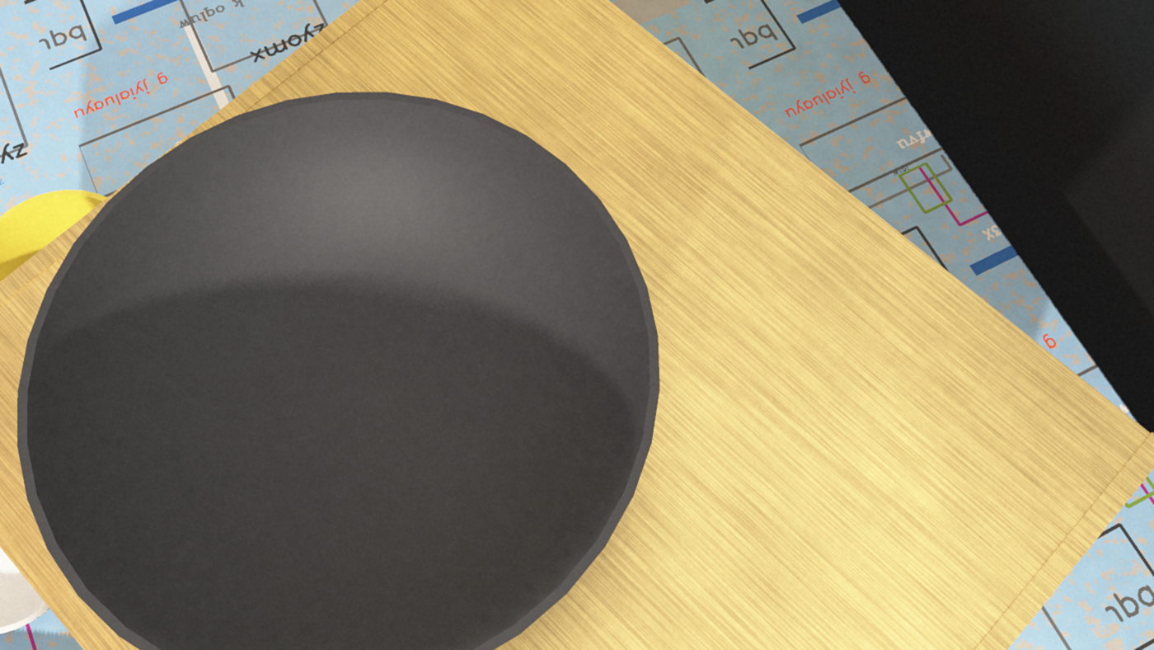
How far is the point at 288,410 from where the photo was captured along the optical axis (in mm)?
392

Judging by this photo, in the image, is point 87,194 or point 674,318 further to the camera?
point 87,194

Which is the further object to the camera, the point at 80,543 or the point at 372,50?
the point at 372,50

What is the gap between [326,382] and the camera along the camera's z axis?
396 millimetres

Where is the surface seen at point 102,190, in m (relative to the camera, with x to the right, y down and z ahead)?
(-0.304, -0.086, 0.694)

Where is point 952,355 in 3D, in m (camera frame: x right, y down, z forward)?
(0.140, 0.011, 0.403)

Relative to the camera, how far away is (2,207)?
2.263ft

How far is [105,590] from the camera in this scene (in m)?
0.32

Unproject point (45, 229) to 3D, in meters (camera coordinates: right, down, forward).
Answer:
(-0.292, -0.052, 0.596)

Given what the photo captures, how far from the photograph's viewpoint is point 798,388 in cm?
39.8

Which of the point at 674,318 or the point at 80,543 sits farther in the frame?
the point at 674,318

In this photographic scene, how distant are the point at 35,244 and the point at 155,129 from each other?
14.1 cm

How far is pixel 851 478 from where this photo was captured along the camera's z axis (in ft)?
1.27

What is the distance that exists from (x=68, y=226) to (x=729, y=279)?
390 millimetres

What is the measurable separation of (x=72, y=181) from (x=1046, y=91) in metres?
0.65

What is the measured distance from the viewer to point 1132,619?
595 millimetres

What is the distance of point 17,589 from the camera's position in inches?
23.59

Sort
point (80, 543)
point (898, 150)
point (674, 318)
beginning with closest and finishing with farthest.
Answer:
1. point (80, 543)
2. point (674, 318)
3. point (898, 150)

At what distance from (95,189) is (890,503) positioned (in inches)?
21.40

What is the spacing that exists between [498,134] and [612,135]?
83mm

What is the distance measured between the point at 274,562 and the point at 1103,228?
0.61 metres

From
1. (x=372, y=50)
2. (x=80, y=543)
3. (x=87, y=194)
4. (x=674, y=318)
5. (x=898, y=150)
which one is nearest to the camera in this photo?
(x=80, y=543)

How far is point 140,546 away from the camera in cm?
34.5
